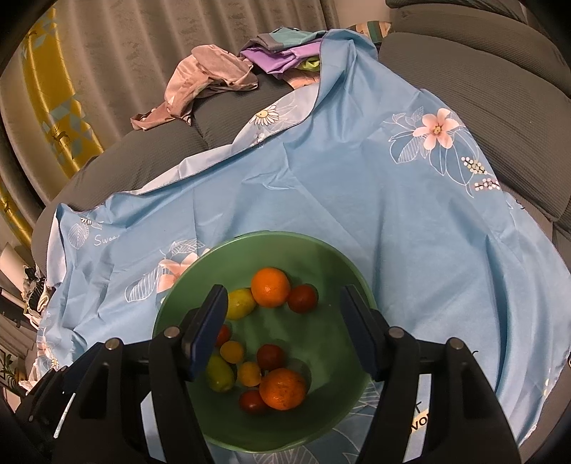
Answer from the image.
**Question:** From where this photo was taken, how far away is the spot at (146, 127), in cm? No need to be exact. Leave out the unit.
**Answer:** 44

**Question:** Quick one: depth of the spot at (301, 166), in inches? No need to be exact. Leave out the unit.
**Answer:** 17

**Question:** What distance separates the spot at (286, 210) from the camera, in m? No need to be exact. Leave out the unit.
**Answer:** 0.35

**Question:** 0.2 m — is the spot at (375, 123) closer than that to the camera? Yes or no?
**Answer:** No.

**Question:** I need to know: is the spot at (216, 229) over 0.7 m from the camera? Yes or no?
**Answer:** No.

